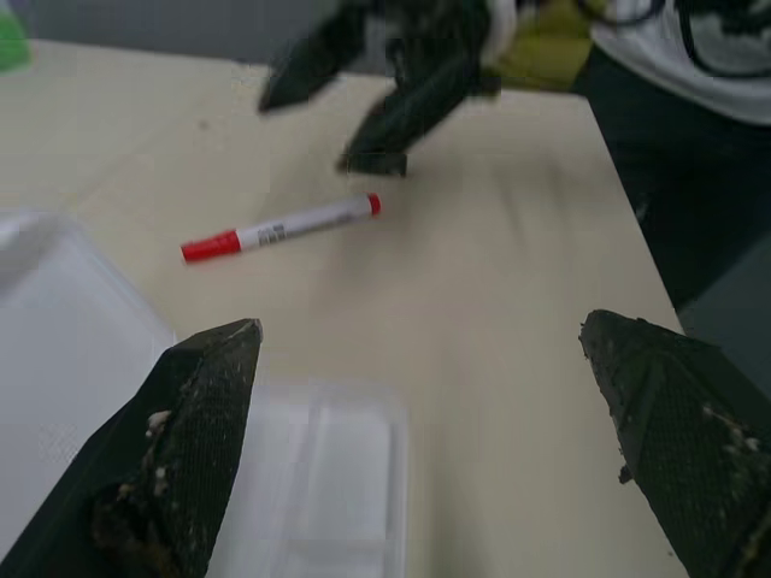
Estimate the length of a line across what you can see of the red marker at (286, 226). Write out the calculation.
Actual size ≈ 12.4 cm
Endpoints: (184, 254), (379, 202)
Apparent size = √((379 - 184)² + (254 - 202)²) = 202 px
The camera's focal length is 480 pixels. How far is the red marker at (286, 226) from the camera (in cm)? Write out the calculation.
Depth = focal length · actual size / apparent size = 480 · 12.4 / 202 = 29.5 cm
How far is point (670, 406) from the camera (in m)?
0.07
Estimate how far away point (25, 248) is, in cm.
13.8
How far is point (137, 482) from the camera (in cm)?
5.5
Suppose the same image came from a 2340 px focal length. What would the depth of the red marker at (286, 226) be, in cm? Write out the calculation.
Depth = focal length · actual size / apparent size = 2340 · 12.4 / 202 = 143.6 cm
